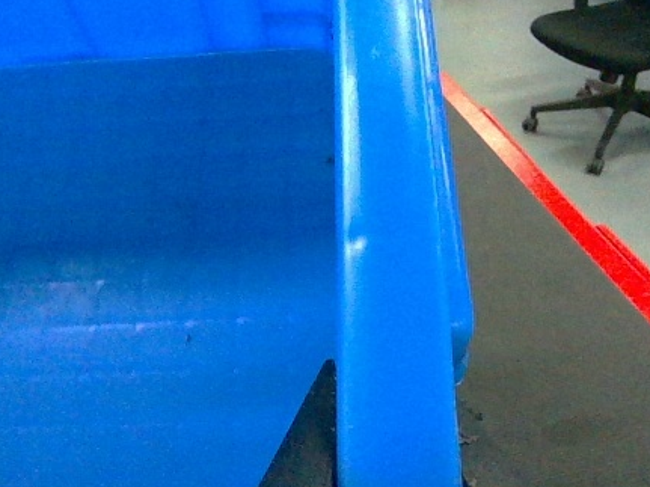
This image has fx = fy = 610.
The camera's distance to the spot at pixel column 172, row 447 comes out to 0.233 m.
The spot at pixel column 555, row 434 is more remote from the camera than the spot at pixel column 269, row 177 by 0.116 m.
When the spot at pixel column 353, row 6 and the spot at pixel column 50, row 297 are compared by distance to the camera, the closer is the spot at pixel column 353, row 6.
The spot at pixel column 269, row 133 sits 0.289 m from the camera.
Measured from the camera, the spot at pixel column 412, row 397 is 0.075 m away.
The direct distance between the spot at pixel column 412, row 397 and the spot at pixel column 172, row 447 works out to 0.183 m.
